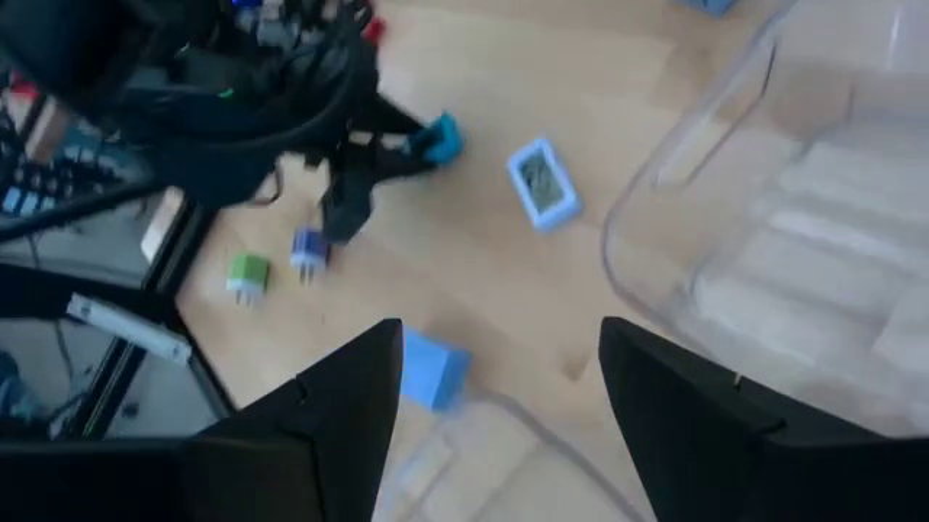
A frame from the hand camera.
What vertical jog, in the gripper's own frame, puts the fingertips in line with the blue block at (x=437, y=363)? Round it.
Down 13 cm.

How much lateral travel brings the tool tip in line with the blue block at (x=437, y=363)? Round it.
Left 3 cm.

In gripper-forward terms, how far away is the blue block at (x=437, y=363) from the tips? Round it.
Around 19 cm.

